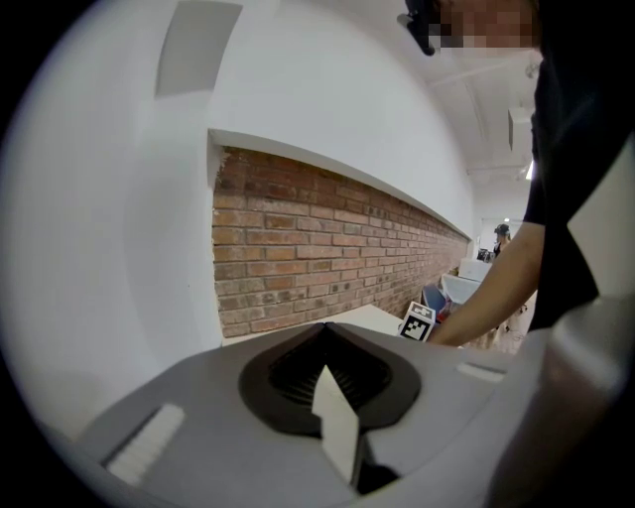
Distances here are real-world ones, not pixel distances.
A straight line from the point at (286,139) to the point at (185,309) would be 488 millimeters long.
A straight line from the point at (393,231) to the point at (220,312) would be 1037 millimeters long.
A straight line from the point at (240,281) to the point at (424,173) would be 1237 millimeters long.
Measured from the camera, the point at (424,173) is 825 millimeters away.
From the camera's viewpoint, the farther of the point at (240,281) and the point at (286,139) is the point at (240,281).
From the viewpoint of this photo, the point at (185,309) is 229 millimeters away.
